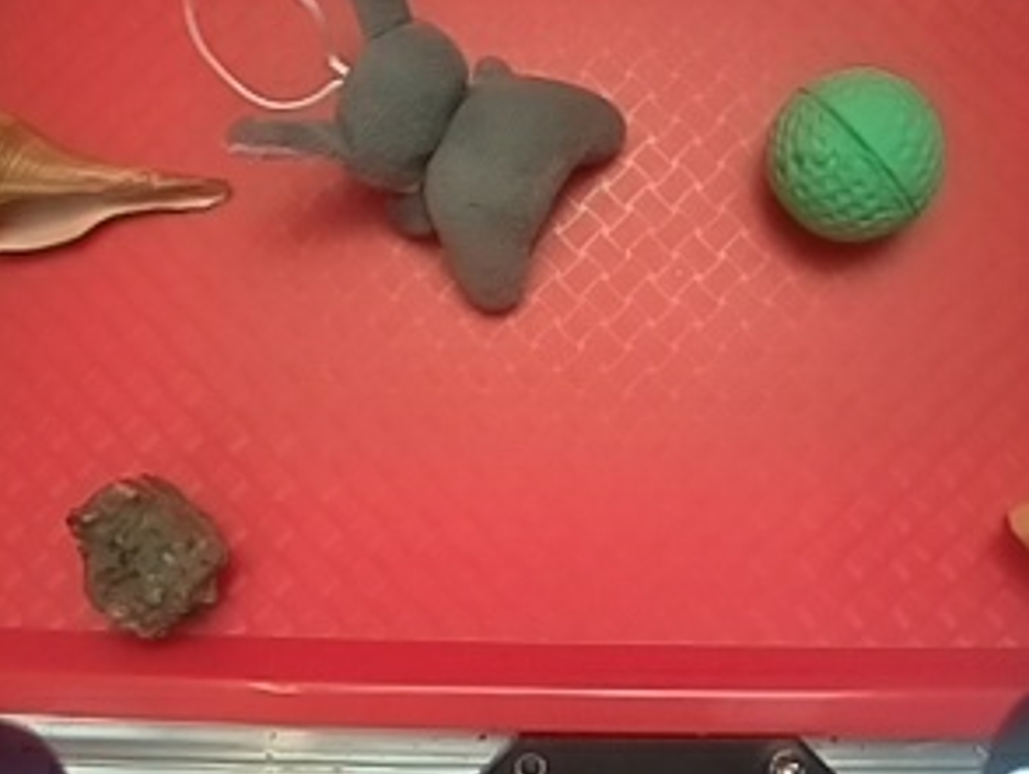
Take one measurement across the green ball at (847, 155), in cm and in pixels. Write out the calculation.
Real span ≈ 4.4 cm
Endpoints: (768, 155), (943, 155)
Apparent span = 943 − 768 = 175 px
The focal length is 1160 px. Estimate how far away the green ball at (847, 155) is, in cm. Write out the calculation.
Depth = focal length × real span ÷ apparent span = 1160 × 4.4 ÷ 175 = 29.2 cm
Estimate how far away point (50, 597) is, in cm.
30.5
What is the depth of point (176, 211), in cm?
31.4
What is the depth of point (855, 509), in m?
0.304
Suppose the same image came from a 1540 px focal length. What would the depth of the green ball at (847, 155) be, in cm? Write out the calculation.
Depth = focal length × real span ÷ apparent span = 1540 × 4.4 ÷ 175 = 38.7 cm
